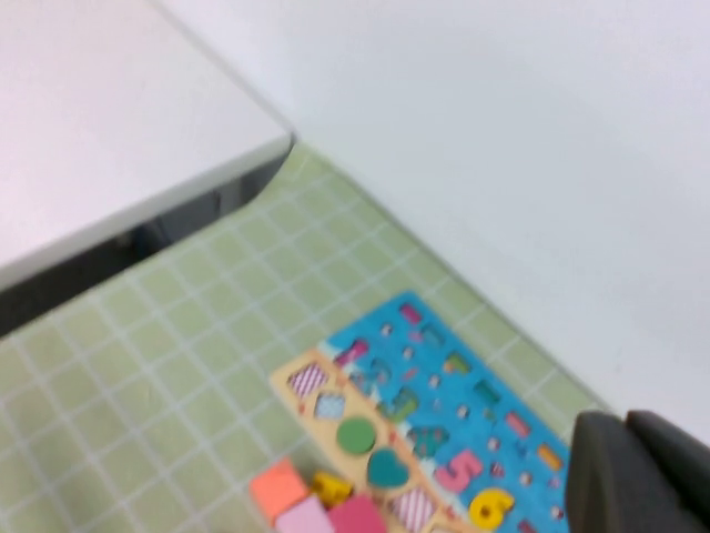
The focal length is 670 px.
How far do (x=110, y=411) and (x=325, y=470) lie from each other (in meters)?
0.196

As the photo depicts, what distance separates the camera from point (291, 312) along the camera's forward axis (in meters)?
0.667

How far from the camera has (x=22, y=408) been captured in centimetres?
58.7

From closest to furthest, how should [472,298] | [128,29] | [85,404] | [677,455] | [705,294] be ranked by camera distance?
[677,455] → [705,294] → [85,404] → [472,298] → [128,29]

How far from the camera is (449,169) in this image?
2.092ft

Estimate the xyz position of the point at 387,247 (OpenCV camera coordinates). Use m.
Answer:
(0.045, -0.030, 0.727)

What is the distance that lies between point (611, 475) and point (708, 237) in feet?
1.452

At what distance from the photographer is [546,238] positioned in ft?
1.945

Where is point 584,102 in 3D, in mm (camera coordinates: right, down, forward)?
(171, -124, 487)

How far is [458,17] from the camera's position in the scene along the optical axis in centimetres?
53.3

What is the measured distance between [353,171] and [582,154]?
0.306m

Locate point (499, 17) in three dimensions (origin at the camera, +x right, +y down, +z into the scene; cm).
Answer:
(11.4, -19.2, 50.3)

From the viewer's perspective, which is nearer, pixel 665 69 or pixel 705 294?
pixel 665 69

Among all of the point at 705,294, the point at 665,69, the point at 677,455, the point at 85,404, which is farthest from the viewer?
the point at 85,404

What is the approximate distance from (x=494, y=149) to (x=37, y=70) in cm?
56.0

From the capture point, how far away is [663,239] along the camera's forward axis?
19.75 inches

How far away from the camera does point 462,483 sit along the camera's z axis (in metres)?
0.586

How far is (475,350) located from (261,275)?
0.752ft

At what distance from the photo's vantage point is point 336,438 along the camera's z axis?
59.7cm

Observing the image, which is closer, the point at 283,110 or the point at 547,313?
the point at 547,313

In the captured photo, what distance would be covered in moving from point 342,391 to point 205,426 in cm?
12.6

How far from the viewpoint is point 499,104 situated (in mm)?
548

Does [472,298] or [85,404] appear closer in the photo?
[85,404]
